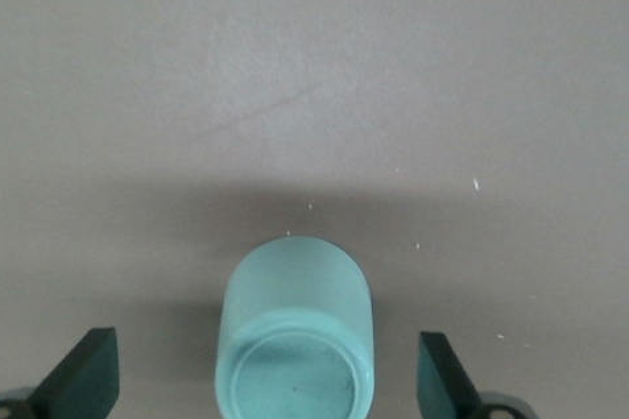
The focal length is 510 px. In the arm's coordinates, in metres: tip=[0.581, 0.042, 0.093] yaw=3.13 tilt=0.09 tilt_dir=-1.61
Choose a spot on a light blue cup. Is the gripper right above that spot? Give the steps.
Light blue cup: at (296, 340)
Where the gripper would land: (275, 329)
Gap right in the picture ≈ 0.008 m
Gap up in the picture ≈ -0.004 m
Picture right, in the arm's axes = (cos(yaw), sin(yaw)) = (cos(3.13), sin(3.13)) = (-1.000, 0.012)
Picture up, in the arm's axes = (-sin(yaw), cos(yaw)) = (-0.012, -1.000)
Move = gap right × picture right + gap up × picture up = 0.008 × (-1.000, 0.012) + (-0.004) × (-0.012, -1.000) = (-0.008, 0.004) m
Goal = tip + move = (0.581, 0.042) + (-0.008, 0.004) = (0.573, 0.046) m
Distance to move = √((-0.008)² + 0.004²) = 0.009 m
Lined up (within 0.02 m)? 0.009 < 0.02, so yes
